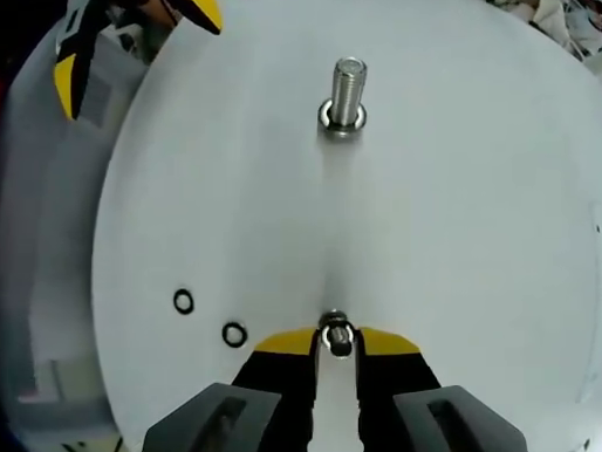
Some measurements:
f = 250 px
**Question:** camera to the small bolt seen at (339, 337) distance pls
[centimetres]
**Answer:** roughly 12.0 cm

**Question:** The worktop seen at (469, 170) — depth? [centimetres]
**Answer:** roughly 16.8 cm

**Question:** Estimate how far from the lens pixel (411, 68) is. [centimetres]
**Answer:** roughly 19.3 cm

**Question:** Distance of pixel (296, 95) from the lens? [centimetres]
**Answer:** roughly 19.1 cm

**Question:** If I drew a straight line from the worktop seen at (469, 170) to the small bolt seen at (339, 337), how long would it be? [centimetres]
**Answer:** roughly 16.5 cm

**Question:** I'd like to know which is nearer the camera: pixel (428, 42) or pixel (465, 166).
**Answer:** pixel (465, 166)

